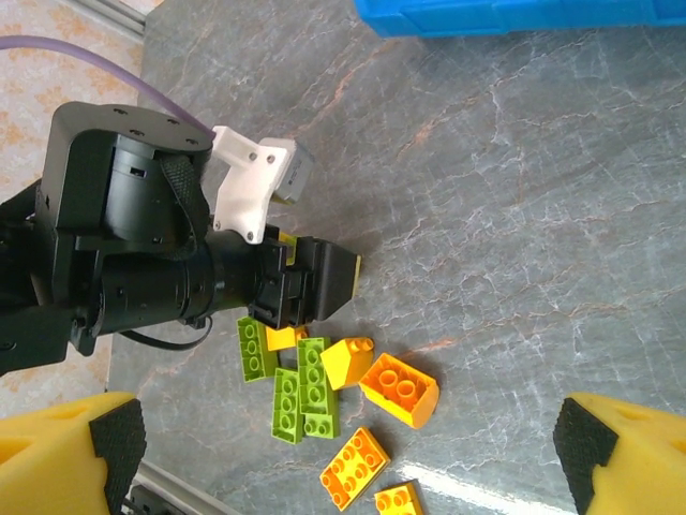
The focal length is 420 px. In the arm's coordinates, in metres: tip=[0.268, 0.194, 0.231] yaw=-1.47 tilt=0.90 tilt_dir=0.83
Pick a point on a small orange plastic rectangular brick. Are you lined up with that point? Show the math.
Small orange plastic rectangular brick: pixel (360, 460)
Spot straight below the gripper: (573, 358)
Error right in the image ≈ -0.152 m
Error up in the image ≈ -0.082 m
Image right, in the arm's axes = (cos(yaw), sin(yaw)) = (cos(-1.47), sin(-1.47)) = (0.101, -0.995)
Image up, in the arm's axes = (-sin(yaw), cos(yaw)) = (0.995, 0.101)
Move = error right · image right + error up · image up = -0.152 · (0.101, -0.995) + (-0.082) · (0.995, 0.101) = (-0.097, 0.143) m
New position = tip + move = (0.268, 0.194) + (-0.097, 0.143) = (0.171, 0.337) m
Length of the move = √((-0.097)² + 0.143²) = 0.173 m
Lined up (within 0.02 m)? 0.173 ≥ 0.02, so no
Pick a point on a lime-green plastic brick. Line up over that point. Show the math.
Lime-green plastic brick: pixel (286, 423)
Spot straight below the gripper: (573, 358)
Error right in the image ≈ -0.246 m
Error up in the image ≈ -0.069 m
Image right, in the arm's axes = (cos(yaw), sin(yaw)) = (cos(-1.47), sin(-1.47)) = (0.101, -0.995)
Image up, in the arm's axes = (-sin(yaw), cos(yaw)) = (0.995, 0.101)
Move = error right · image right + error up · image up = -0.246 · (0.101, -0.995) + (-0.069) · (0.995, 0.101) = (-0.094, 0.238) m
New position = tip + move = (0.268, 0.194) + (-0.094, 0.238) = (0.174, 0.432) m
Length of the move = √((-0.094)² + 0.238²) = 0.256 m
Lined up before the move (within 0.02 m)? 0.256 ≥ 0.02, so no
